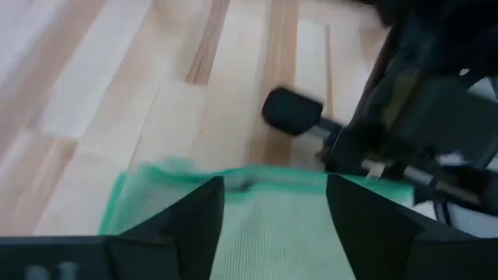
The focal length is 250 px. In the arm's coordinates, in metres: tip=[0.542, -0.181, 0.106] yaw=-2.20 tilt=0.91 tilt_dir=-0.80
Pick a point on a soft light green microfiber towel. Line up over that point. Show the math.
Soft light green microfiber towel: pixel (278, 244)
Going straight down, the gripper lands at: (239, 233)
Error right in the image: about 0.030 m
Error up in the image: about -0.008 m
Image right, in the arm's axes = (cos(yaw), sin(yaw)) = (cos(-2.20), sin(-2.20)) = (-0.589, -0.808)
Image up, in the arm's axes = (-sin(yaw), cos(yaw)) = (0.808, -0.589)
Move = error right * image right + error up * image up = 0.030 * (-0.589, -0.808) + (-0.008) * (0.808, -0.589) = (-0.024, -0.020) m
New position = tip + move = (0.542, -0.181) + (-0.024, -0.020) = (0.518, -0.201) m
Length of the move = sqrt((-0.024)^2 + (-0.020)^2) = 0.031 m
Already lined up (within 0.02 m)? 0.031 >= 0.02, so no
